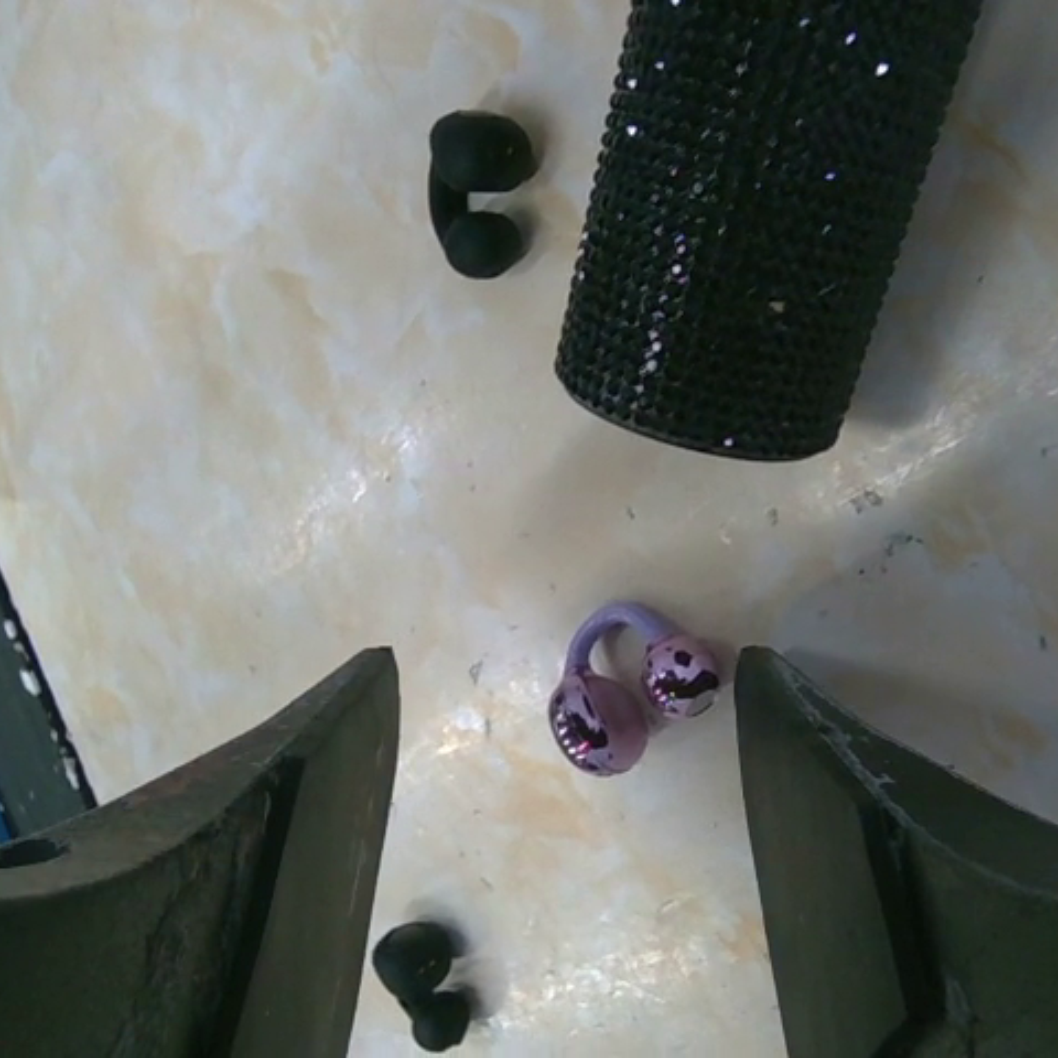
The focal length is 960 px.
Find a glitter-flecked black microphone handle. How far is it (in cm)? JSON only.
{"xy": [783, 93], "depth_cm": 10.1}
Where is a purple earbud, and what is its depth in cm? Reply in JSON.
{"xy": [596, 717], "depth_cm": 16.0}
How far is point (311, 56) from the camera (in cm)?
18.7
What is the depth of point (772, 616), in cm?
14.9
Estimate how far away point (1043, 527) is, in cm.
12.4
